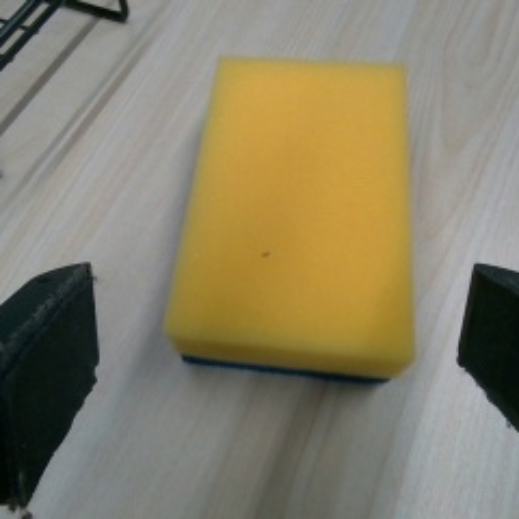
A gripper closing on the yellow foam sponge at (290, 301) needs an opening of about 0.07 meters.
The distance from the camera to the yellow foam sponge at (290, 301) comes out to 0.13 meters.
